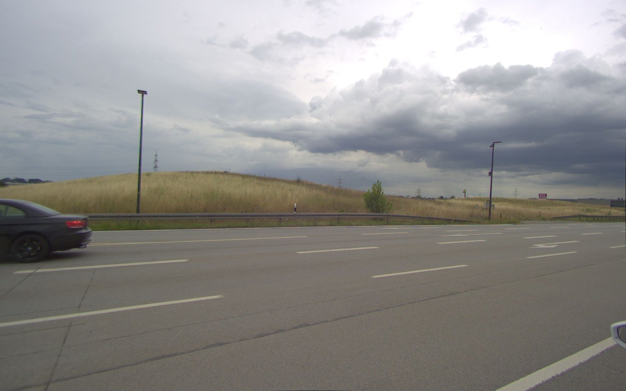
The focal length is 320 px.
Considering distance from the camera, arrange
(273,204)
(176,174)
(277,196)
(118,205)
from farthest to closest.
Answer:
1. (176,174)
2. (277,196)
3. (273,204)
4. (118,205)

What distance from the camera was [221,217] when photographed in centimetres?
2096

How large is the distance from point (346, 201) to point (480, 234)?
15.4 meters

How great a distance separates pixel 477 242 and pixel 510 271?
501 cm

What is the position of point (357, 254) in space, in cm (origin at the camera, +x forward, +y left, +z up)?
(867, -112, -147)

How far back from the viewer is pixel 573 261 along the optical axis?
8395mm

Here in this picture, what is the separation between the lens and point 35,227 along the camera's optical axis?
710cm

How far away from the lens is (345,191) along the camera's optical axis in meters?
40.5

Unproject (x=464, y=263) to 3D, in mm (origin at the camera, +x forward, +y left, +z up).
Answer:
(7733, -3598, -1520)

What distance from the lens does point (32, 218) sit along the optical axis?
705 cm

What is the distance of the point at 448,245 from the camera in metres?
10.8

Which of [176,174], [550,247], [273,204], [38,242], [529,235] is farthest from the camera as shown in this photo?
[176,174]

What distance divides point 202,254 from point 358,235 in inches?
272

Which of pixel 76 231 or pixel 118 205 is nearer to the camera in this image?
pixel 76 231

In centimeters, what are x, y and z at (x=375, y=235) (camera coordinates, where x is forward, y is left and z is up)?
(1372, -258, -153)

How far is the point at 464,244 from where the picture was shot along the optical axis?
438 inches

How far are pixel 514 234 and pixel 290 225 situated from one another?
1117cm

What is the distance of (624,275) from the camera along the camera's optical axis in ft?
22.5

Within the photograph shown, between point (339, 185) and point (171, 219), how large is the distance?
101ft

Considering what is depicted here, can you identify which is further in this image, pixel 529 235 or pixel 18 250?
pixel 529 235

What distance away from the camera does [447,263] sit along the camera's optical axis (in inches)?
301

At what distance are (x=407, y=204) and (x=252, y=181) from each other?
53.3 ft
